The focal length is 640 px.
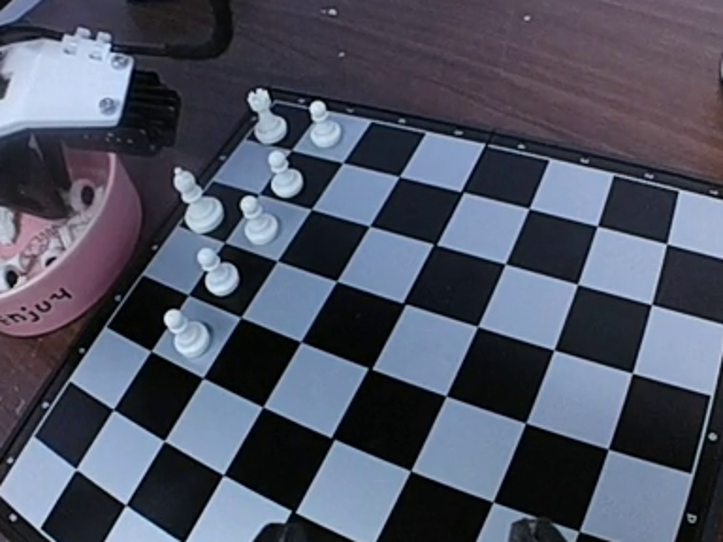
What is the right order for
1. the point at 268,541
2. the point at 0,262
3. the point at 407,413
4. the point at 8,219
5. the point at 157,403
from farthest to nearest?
the point at 8,219, the point at 0,262, the point at 157,403, the point at 407,413, the point at 268,541

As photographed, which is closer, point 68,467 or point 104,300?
point 68,467

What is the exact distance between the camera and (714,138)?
0.977 feet

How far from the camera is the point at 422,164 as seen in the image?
30.6 cm

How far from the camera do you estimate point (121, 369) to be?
274mm

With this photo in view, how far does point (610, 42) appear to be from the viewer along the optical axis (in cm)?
35.6

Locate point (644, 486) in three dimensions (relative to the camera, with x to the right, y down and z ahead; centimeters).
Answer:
(9.7, 7.7, 20.0)

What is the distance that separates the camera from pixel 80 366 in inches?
10.99

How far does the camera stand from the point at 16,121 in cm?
23.9

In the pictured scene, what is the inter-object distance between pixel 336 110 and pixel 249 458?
7.59 inches

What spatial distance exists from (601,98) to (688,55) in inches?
2.89

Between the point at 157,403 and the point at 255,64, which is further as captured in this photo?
the point at 255,64

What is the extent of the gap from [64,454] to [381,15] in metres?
0.34

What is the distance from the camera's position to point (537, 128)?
12.86 inches

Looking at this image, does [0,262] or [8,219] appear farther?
[8,219]

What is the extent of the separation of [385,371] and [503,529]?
77 mm

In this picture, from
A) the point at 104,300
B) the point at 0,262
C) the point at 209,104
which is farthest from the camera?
the point at 209,104

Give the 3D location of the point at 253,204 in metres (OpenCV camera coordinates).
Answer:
(-0.049, -0.030, 0.284)

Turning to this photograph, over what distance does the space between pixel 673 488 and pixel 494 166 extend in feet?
0.55

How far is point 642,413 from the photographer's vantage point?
0.705ft

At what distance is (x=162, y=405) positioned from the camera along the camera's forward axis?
259 mm

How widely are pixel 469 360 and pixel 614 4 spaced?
28.1cm

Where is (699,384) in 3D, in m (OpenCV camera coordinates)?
(0.126, 0.045, 0.215)
